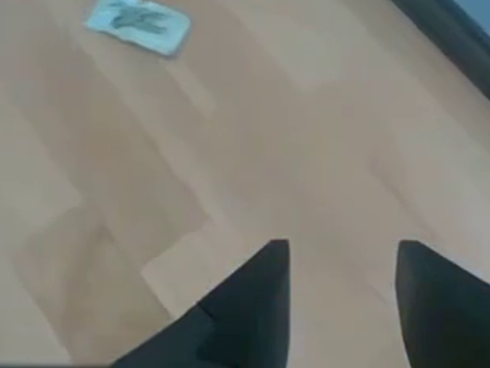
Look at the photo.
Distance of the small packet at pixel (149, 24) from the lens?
32 cm
